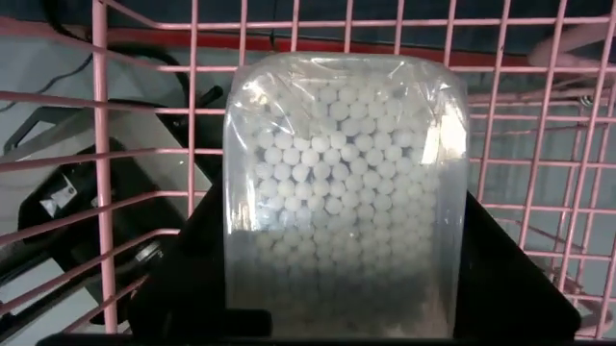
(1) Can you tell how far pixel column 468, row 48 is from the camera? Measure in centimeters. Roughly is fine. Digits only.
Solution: 59
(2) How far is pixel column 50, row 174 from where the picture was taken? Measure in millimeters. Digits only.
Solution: 674
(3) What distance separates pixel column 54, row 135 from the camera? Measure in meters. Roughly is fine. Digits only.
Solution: 0.64
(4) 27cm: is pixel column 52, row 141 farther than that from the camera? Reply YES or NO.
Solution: YES
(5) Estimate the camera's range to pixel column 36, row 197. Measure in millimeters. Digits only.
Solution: 689
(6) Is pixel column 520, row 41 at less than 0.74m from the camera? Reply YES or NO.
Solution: YES
